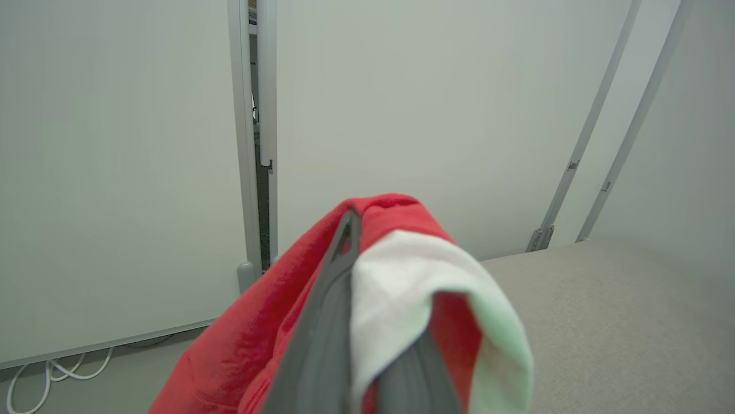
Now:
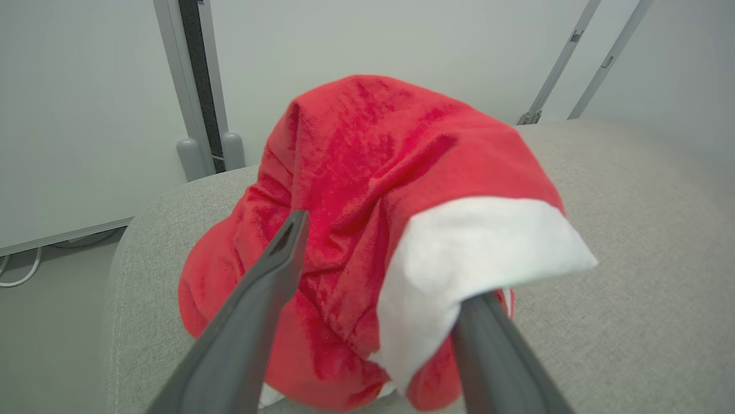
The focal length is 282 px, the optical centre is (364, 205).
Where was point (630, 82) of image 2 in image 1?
[630, 205]
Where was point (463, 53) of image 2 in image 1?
[470, 188]
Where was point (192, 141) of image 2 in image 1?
[249, 264]
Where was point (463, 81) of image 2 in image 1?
[473, 208]
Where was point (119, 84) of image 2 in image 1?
[207, 227]
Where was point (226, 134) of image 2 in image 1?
[276, 258]
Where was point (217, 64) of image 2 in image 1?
[277, 211]
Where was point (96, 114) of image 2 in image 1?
[185, 247]
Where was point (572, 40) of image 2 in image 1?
[570, 168]
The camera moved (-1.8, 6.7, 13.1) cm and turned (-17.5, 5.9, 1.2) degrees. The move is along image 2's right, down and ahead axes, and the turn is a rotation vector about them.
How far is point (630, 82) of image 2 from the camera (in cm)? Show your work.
Match in image 1: (630, 205)
Lens distortion: too large to triangulate
Estimated depth: about 78.2 cm
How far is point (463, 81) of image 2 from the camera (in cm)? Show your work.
Match in image 1: (473, 208)
Lens distortion: small
With the camera's turn undone = (473, 208) rotated by (17.5, -5.9, -1.2) degrees = (444, 119)
Shift in y = 119 - 81 = 38 px
Pixels from centre = 119 - 205 = -86 px
Depth = (focal length * move down - pixels from centre * move ahead) / shift = (282 * 6.7 - (-86) * 13.1) / 38 = (1889.4 - (-1126.6)) / 38 = 3016 / 38 = 79.4 cm
